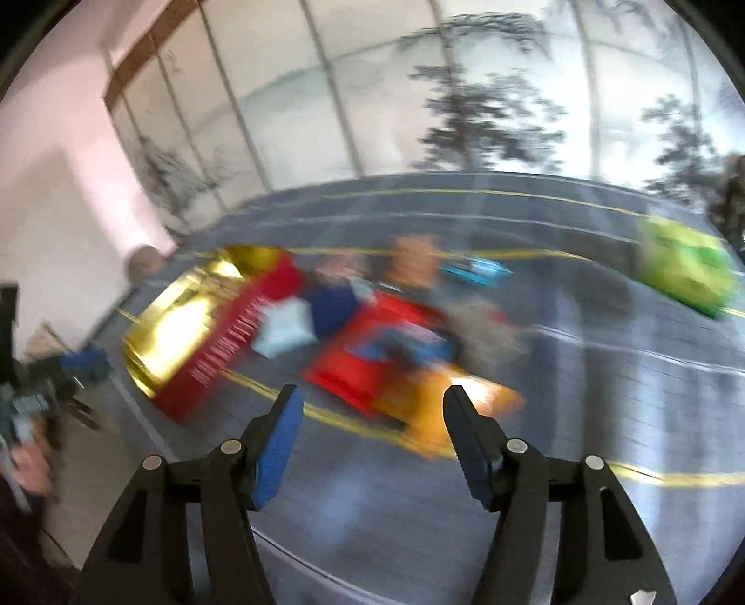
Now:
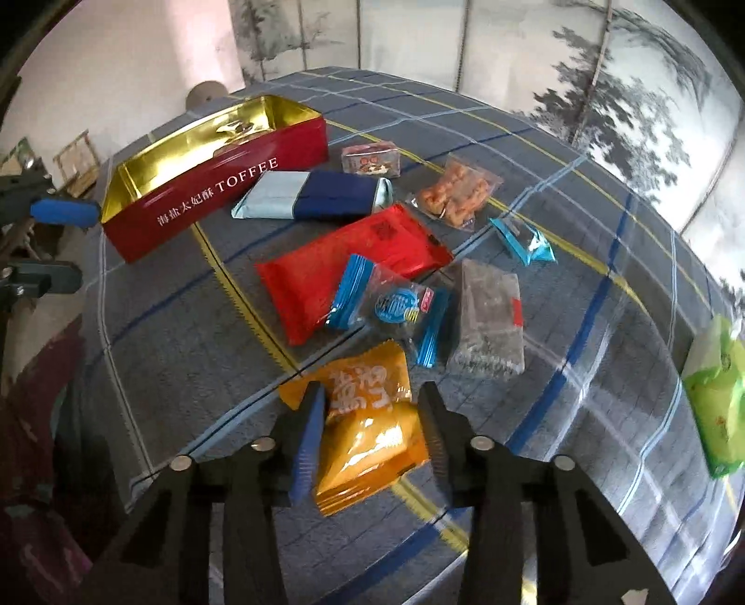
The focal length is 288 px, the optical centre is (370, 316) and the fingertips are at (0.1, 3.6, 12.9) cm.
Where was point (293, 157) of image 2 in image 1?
[278, 291]
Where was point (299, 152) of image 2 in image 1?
[280, 285]
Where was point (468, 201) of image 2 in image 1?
[420, 264]
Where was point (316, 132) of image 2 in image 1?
[287, 265]
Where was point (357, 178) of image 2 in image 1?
[333, 285]
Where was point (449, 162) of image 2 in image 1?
[392, 242]
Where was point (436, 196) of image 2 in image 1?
[398, 272]
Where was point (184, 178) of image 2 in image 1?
[200, 342]
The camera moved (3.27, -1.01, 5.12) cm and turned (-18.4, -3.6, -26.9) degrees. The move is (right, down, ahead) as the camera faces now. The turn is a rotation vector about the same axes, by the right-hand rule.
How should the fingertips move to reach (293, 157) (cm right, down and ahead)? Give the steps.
In image 1: (278, 291)
Lens distortion: too large to triangulate
Depth by eye ≈ 23.5 cm
Right of the camera ≈ -7.3 cm
Down from the camera ≈ -15.0 cm
From the fingertips = (right, down, depth) - fingertips = (-7.3, -15.0, 23.5) - (0.1, 3.6, 12.9) = (-7.4, -18.6, 10.6) cm
Would the fingertips close on that exact spot? no
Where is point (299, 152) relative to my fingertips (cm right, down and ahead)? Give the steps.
In image 1: (280, 285)
Lens distortion: too large to triangulate
Depth by eye ≈ 23.5 cm
Right of the camera ≈ -6.8 cm
Down from the camera ≈ -15.5 cm
From the fingertips = (right, down, depth) - fingertips = (-6.8, -15.5, 23.5) - (0.1, 3.6, 12.9) = (-6.9, -19.1, 10.6) cm
Would the fingertips close on that exact spot? no
